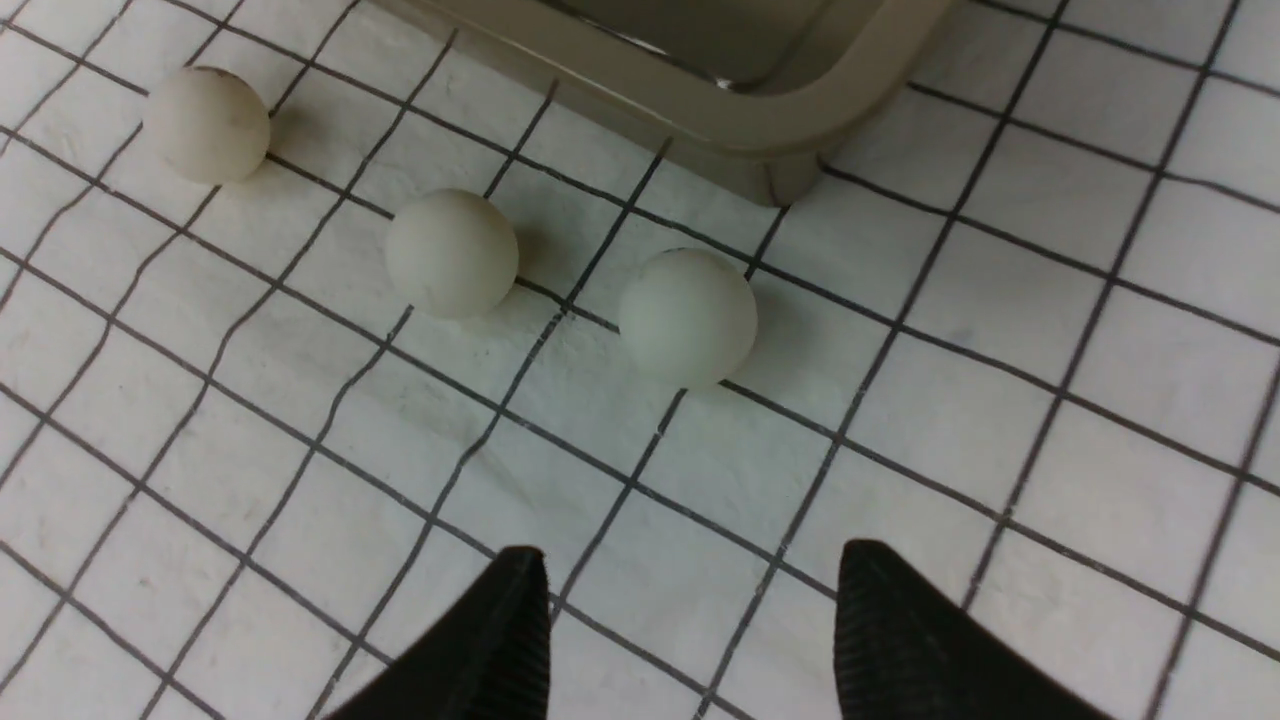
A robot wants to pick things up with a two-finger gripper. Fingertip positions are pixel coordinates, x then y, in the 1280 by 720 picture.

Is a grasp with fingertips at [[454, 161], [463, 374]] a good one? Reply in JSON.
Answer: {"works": true}

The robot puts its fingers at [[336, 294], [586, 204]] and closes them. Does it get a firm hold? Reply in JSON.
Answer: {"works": true}

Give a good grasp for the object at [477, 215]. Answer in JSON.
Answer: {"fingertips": [[396, 340], [527, 185]]}

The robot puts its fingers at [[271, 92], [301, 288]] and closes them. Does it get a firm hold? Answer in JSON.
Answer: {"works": false, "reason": "finger_hits_object"}

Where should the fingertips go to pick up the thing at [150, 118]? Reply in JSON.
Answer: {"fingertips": [[172, 209], [283, 68]]}

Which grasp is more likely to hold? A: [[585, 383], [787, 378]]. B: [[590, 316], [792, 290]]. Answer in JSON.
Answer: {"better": "B", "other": "slips"}

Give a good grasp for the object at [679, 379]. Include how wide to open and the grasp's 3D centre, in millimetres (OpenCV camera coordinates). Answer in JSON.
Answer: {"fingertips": [[580, 325], [806, 316]], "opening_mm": 61, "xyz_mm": [8, -15, 239]}

